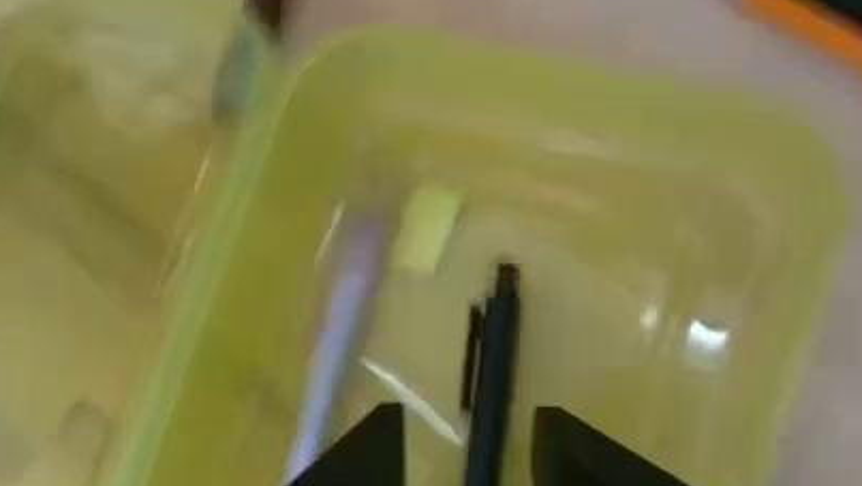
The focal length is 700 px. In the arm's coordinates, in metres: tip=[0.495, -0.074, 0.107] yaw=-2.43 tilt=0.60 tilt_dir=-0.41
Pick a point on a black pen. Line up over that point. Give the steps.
Black pen: pixel (493, 330)
Going straight down, the gripper lands at: (535, 437)
Gap right in the image ≈ -0.009 m
Gap up in the image ≈ 0.029 m
Image right, in the arm's axes = (cos(yaw), sin(yaw)) = (cos(-2.43), sin(-2.43)) = (-0.757, -0.653)
Image up, in the arm's axes = (-sin(yaw), cos(yaw)) = (0.653, -0.757)
Move = gap right * image right + gap up * image up = -0.009 * (-0.757, -0.653) + 0.029 * (0.653, -0.757) = (0.026, -0.016) m
New position = tip + move = (0.495, -0.074) + (0.026, -0.016) = (0.521, -0.090) m
Length of the move = sqrt(0.026^2 + (-0.016)^2) = 0.031 m
Lined up to begin with (within 0.02 m)? 0.031 >= 0.02, so no
